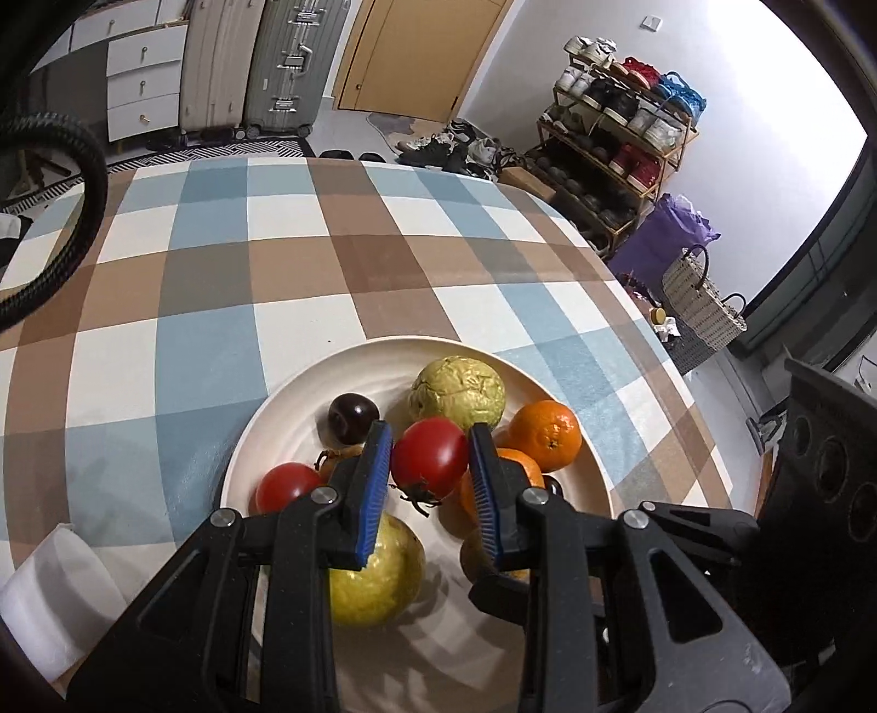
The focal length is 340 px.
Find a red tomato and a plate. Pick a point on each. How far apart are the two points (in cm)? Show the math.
Red tomato: at (429, 456), depth ≈ 11.4 cm
Plate: at (285, 409), depth ≈ 14.1 cm
Difference in the image plane ≈ 6.6 cm
Depth difference = 14.1 − 11.4 = 2.7 cm
Distance = √(difference in the image plane² + depth difference²) = √(6.6² + 2.7²) = 7.1 cm
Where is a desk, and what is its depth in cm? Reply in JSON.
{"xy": [218, 273], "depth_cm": 19.2}
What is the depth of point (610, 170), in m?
1.147
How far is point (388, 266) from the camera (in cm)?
25.4
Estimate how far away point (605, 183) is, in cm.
130.6
